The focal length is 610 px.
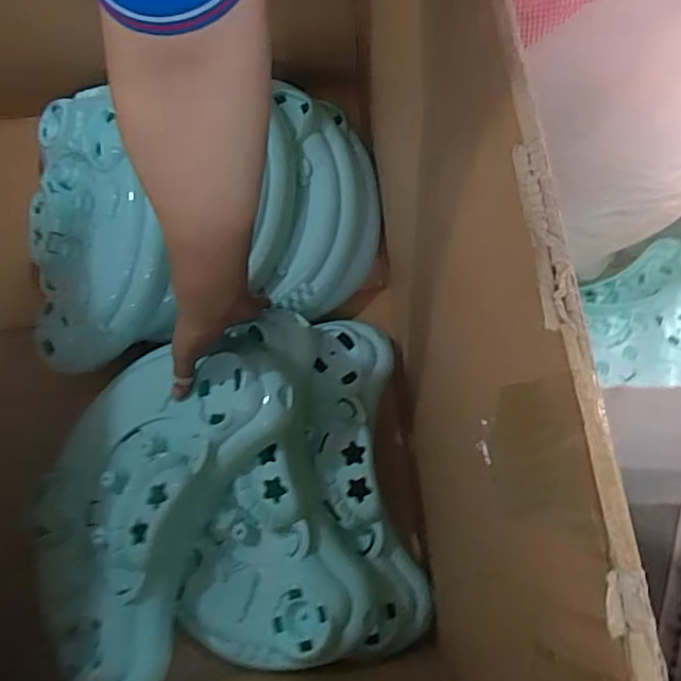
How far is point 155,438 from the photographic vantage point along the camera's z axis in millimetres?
565

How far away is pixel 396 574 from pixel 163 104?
0.459 meters

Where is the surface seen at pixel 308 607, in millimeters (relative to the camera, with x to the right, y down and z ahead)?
(-28, 233, 543)

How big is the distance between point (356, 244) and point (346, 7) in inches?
11.00

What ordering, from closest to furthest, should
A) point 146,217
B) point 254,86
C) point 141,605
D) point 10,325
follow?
point 254,86 → point 141,605 → point 146,217 → point 10,325

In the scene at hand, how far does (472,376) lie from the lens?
0.413 metres

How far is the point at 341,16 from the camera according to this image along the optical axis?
2.287 ft

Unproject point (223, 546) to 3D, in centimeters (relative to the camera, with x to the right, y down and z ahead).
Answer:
(-10.8, 19.1, 57.2)

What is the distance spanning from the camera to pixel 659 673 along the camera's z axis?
0.568ft

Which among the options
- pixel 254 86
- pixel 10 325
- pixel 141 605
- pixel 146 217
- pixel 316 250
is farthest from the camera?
pixel 10 325

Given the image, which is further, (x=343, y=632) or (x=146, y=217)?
(x=146, y=217)

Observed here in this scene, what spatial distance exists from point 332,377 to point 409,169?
0.757ft

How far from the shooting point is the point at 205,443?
21.38 inches

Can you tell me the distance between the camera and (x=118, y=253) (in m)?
0.600

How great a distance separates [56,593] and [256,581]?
0.613 ft

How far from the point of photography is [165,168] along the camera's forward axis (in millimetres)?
357

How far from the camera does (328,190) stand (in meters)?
0.661

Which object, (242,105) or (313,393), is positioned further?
(313,393)

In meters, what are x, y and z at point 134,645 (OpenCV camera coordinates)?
(-0.173, 0.256, 0.522)

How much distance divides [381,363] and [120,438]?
0.272 meters

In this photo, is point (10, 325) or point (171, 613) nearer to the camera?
point (171, 613)

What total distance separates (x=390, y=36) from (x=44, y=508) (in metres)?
0.563

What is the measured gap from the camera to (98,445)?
0.600 meters
